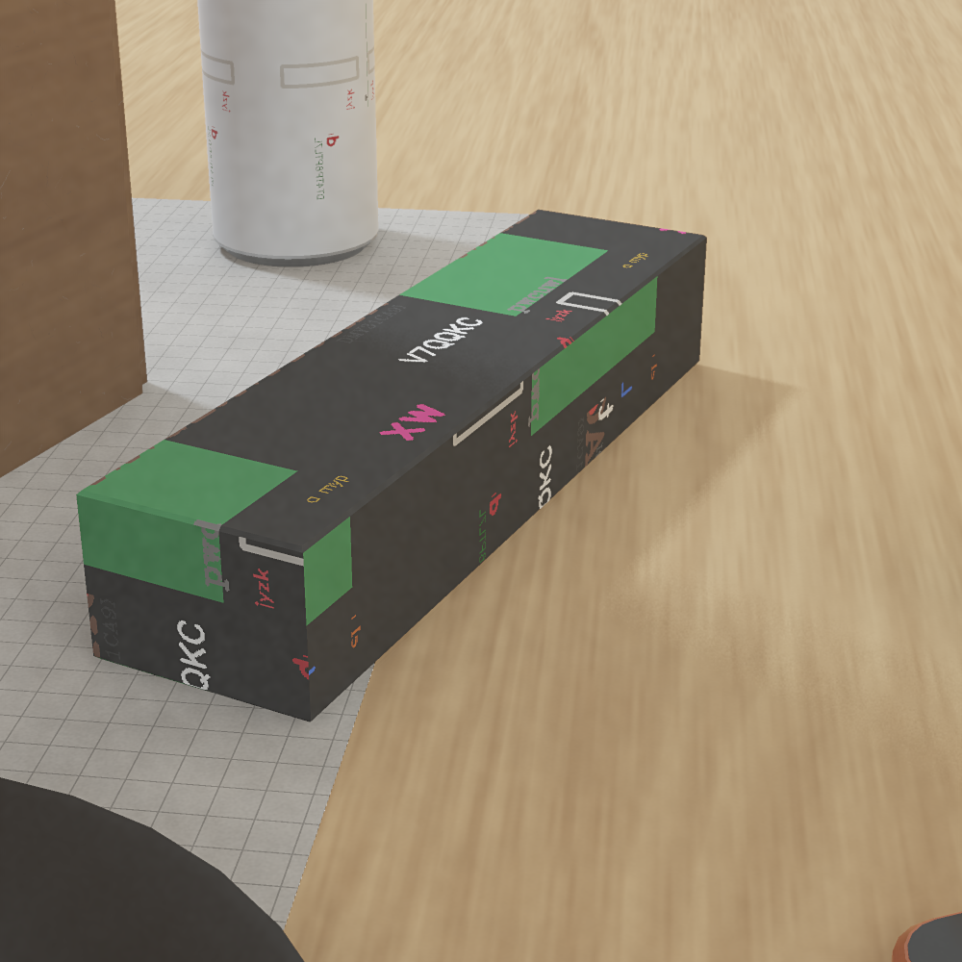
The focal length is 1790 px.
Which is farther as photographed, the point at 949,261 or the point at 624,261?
the point at 949,261

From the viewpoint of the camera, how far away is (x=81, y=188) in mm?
428

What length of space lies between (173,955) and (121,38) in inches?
26.84

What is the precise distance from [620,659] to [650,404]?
0.403 ft

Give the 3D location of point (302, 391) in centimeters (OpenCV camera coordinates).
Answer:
(-3.8, -1.9, 37.6)

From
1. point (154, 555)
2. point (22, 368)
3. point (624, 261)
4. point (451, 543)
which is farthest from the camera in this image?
point (624, 261)

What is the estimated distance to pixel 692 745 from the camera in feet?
1.063

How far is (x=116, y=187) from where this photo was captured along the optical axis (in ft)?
1.447

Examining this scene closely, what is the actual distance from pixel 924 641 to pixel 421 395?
11.4 centimetres

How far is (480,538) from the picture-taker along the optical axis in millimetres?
380

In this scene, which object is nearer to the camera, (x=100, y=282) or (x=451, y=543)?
(x=451, y=543)

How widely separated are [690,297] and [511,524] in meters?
0.107

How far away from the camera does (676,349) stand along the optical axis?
46.8 cm

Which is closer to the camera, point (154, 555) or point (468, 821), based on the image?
point (468, 821)

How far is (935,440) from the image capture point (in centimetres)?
44.4

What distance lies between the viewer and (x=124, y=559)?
33.4 centimetres

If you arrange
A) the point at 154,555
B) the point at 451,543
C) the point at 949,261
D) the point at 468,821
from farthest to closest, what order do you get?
the point at 949,261, the point at 451,543, the point at 154,555, the point at 468,821

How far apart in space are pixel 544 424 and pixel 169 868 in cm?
16.6

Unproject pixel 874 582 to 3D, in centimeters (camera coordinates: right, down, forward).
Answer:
(8.3, 2.1, 37.8)

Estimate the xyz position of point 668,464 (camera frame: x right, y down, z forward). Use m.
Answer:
(0.045, -0.004, 0.431)

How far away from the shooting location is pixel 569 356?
40.4 cm

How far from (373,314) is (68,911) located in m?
0.191

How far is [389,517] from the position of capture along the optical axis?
0.340m
